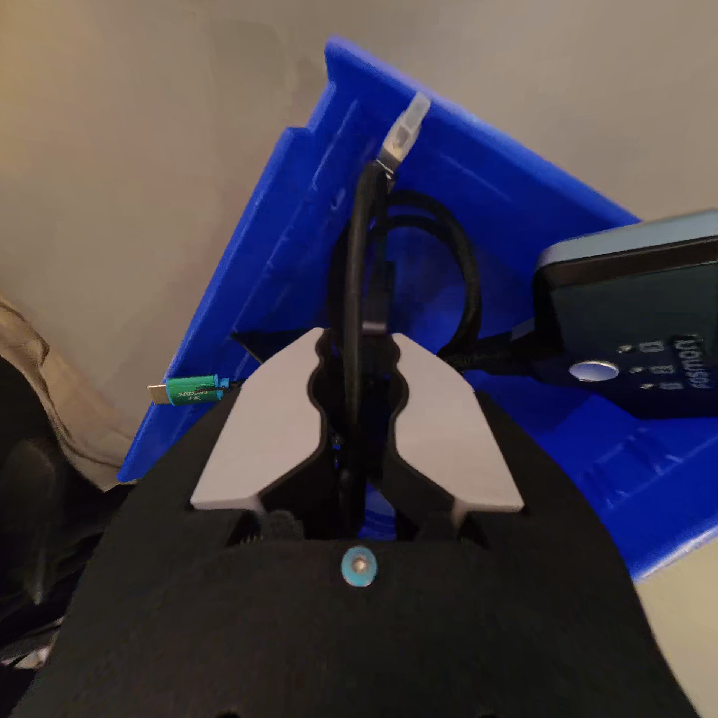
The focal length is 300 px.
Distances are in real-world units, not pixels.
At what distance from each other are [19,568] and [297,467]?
0.539 metres

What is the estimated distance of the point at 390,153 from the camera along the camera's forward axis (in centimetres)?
11.4

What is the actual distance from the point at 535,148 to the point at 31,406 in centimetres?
63.7

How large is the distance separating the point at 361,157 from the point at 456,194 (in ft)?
0.184

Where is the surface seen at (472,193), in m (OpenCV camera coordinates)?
(0.053, -0.077, 0.140)

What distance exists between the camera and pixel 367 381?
0.499 ft

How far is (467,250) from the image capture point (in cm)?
14.5

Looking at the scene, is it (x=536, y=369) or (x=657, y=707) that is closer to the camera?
(x=657, y=707)

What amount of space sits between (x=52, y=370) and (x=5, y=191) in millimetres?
233

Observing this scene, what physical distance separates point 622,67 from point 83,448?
0.668 m

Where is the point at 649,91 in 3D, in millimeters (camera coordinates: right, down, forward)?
(153, -141, 160)

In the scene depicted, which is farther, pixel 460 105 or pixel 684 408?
pixel 460 105

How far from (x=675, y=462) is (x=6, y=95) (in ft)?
2.162

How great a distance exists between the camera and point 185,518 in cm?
5.9

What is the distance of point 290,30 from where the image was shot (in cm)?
22.1

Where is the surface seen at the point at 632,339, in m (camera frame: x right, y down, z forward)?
(0.082, -0.006, 0.091)

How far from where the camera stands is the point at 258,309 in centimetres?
18.7

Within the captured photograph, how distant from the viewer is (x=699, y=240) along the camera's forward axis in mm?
67

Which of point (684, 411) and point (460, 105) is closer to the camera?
point (684, 411)

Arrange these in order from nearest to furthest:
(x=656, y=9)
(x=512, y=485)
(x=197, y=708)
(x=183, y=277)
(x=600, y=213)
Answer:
(x=197, y=708) < (x=512, y=485) < (x=600, y=213) < (x=656, y=9) < (x=183, y=277)

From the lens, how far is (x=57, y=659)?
0.043 metres

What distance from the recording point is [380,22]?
19.9 cm

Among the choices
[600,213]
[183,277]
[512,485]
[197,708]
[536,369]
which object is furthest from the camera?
[183,277]
